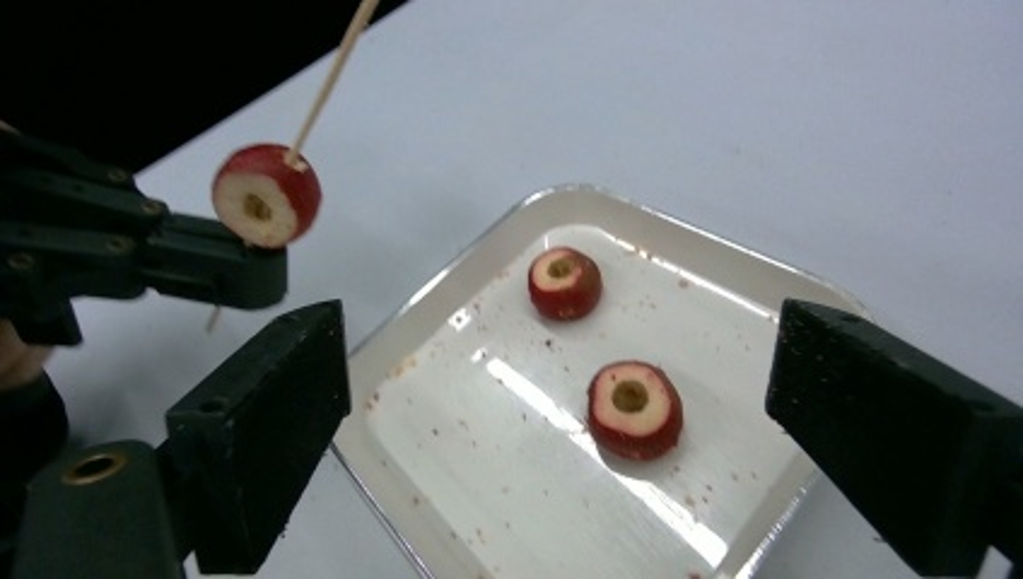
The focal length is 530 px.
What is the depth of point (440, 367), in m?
0.21
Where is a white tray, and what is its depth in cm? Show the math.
Pixel: (490, 486)
Edges: (380, 329), (799, 496)
Apparent span = sqrt((799 - 380)^2 + (496 - 329)^2) = 451 px
Actual span: about 15.5 cm
Distance = focal length * actual span / apparent span = 530 * 15.5 / 451 = 18.2 cm
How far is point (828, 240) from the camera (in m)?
0.20
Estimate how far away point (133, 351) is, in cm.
28.2
